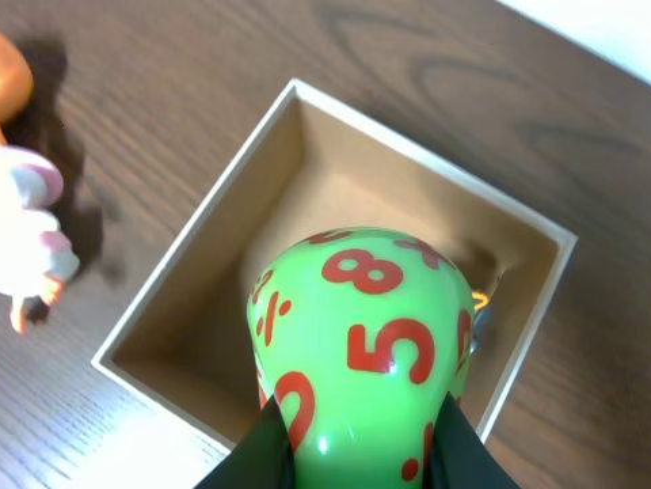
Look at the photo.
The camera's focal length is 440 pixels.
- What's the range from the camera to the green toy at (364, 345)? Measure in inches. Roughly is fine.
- Estimated at 3 in.
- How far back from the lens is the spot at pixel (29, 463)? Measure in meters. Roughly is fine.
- Depth: 0.31 m.
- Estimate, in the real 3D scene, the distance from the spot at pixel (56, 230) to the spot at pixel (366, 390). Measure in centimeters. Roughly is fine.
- Approximately 30 cm.
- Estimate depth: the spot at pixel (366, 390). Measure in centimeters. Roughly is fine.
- Estimated at 7 cm.
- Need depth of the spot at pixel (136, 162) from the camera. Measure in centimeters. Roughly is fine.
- Estimated at 35 cm.
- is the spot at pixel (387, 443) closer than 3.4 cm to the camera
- no
